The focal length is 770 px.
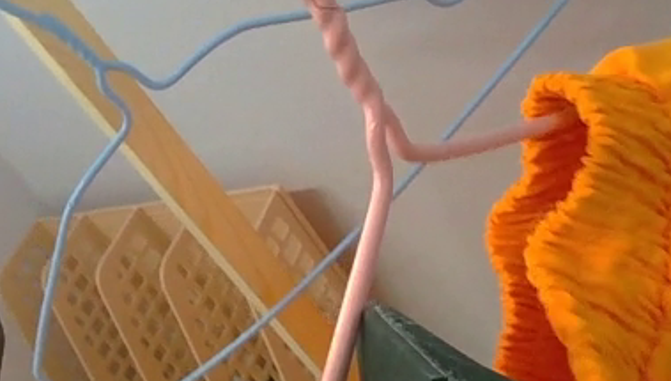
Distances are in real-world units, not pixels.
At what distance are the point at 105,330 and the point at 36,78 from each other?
0.837 ft

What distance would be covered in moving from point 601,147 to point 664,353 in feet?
0.192

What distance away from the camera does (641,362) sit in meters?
0.222

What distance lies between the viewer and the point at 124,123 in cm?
32.4

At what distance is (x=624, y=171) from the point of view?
0.753 ft

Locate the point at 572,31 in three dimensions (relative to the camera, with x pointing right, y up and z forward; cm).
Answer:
(12.1, 8.3, 43.0)

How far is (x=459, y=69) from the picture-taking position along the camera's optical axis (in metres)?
0.475

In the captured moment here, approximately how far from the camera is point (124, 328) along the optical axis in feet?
2.129

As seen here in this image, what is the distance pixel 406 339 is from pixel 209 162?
52.2 cm

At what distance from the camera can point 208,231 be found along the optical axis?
368mm

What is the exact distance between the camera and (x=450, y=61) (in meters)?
0.472

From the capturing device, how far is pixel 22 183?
29.79 inches

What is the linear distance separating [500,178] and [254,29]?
18.7 centimetres

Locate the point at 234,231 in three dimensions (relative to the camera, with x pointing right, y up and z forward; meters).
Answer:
(-0.051, -0.020, 0.381)
